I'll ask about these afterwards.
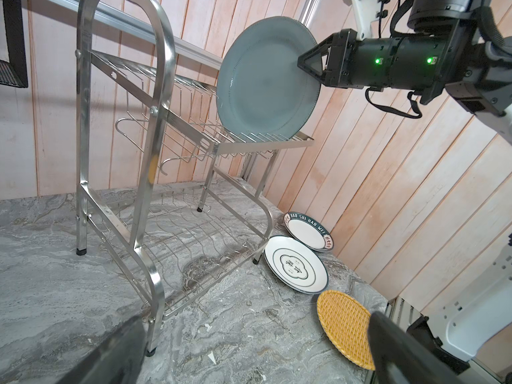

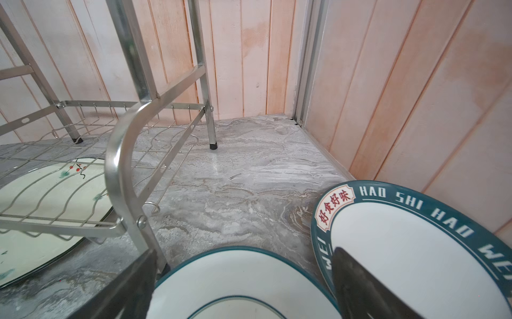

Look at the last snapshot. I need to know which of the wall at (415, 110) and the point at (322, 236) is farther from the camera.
The wall at (415, 110), I'd say.
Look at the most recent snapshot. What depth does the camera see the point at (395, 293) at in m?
Somewhere near 0.170 m.
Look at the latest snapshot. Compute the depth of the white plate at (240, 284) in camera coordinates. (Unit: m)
I'd estimate 0.170 m.
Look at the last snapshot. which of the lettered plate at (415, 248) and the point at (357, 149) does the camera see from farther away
Looks like the point at (357, 149).
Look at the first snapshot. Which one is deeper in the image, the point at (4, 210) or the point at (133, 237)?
the point at (4, 210)
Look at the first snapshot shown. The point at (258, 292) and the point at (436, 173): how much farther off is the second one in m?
Roughly 0.140 m.
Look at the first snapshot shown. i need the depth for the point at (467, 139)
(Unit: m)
The point at (467, 139) sits about 0.610 m away.
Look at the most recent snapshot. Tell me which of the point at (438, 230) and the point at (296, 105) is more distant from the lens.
The point at (296, 105) is more distant.
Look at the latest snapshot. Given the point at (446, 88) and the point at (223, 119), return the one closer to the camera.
Should be the point at (446, 88).
